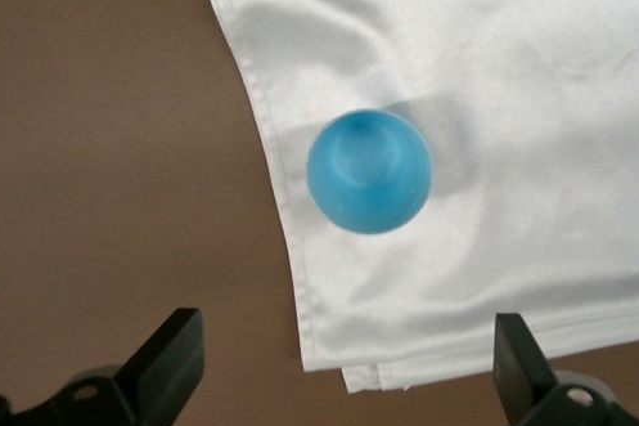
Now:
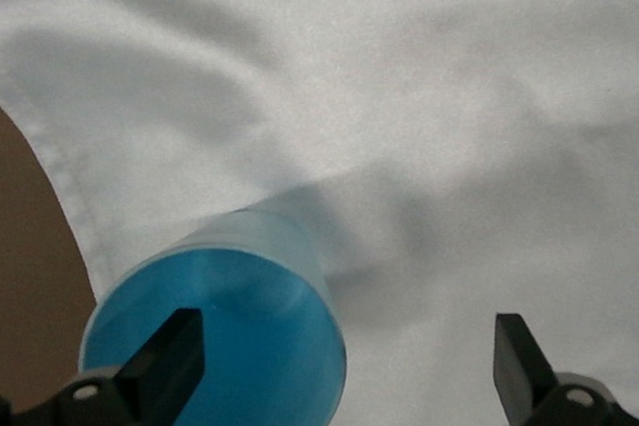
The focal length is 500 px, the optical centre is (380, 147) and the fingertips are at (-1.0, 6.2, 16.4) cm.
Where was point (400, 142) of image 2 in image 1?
[457, 79]
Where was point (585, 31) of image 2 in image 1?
[573, 16]
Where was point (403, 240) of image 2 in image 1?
[455, 138]
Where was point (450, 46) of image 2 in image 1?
[490, 23]
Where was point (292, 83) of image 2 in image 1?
[396, 41]
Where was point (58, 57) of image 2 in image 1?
[268, 20]
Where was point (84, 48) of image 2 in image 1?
[282, 16]
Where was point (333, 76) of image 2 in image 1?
[420, 38]
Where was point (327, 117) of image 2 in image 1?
[414, 62]
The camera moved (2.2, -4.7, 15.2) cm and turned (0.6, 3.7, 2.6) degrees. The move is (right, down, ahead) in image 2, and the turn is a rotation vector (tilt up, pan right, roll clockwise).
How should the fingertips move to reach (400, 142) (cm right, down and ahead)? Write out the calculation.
In image 1: (457, 79)
Lens distortion: small
Corrected for the turn = (457, 79) rotated by (-0.6, -3.7, -2.6) degrees = (421, 82)
Shift in y = 82 − 142 = -60 px
Pixels from centre = 82 − 147 = -65 px
Depth = (focal length × move down − pixels from centre × move ahead) / shift = (500 × (-4.7) − (-65) × 15.2) / (-60) = (-2350 − (-988)) / (-60) = -1362 / (-60) = 22.7 cm
Right of the camera = (x − centre x) × depth / focal length = (400 − 380) × 22.7 / 500 = 0.9 cm
Down from the camera = (y − centre y) × depth / focal length = (142 − 147) × 22.7 / 500 = -0.2 cm
Offset = (right, down, depth) − fingertips = (0.9, -0.2, 22.7) − (-1.0, 6.2, 16.4) = (1.9, -6.4, 6.3) cm
Is that point where the fingertips would close? no
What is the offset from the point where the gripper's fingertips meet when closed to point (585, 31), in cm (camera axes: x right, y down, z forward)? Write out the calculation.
In image 1: (573, 16)
Lens distortion: small
Corrected for the turn = (573, 16) rotated by (-0.6, -3.7, -2.6) degrees = (530, 17)
Shift in x = 530 − 585 = -55 px
Pixels from centre = 530 − 380 = 150 px
Depth = (focal length × move right − pixels from centre × move ahead) / shift = (500 × 2.2 − 150 × 15.2) / (-55) = (1100 − 2280) / (-55) = -1180 / (-55) = 21.5 cm
Right of the camera = (x − centre x) × depth / focal length = (585 − 380) × 21.5 / 500 = 8.8 cm
Down from the camera = (y − centre y) × depth / focal length = (31 − 147) × 21.5 / 500 = -5.0 cm
Offset = (right, down, depth) − fingertips = (8.8, -5.0, 21.5) − (-1.0, 6.2, 16.4) = (9.8, -11.2, 5.1) cm
Is that point where the fingertips would close? no
